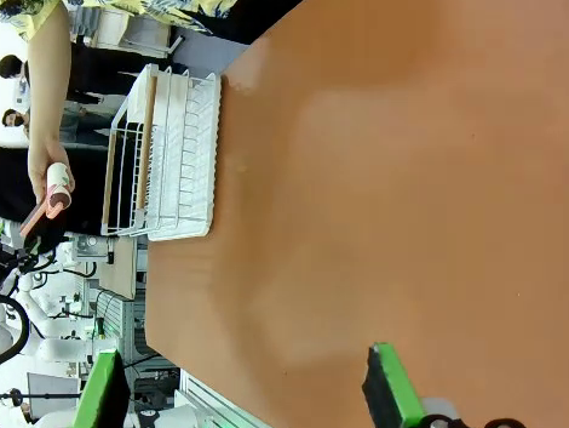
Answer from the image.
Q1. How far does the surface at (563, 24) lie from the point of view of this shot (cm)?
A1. 27.4 centimeters

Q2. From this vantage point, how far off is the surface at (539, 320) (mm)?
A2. 276 millimeters

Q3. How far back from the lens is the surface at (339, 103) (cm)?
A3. 53.5 centimeters

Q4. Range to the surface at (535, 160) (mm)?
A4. 297 millimeters

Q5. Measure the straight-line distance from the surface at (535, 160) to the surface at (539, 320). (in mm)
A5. 119 millimeters

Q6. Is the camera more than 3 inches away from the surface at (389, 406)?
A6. Yep

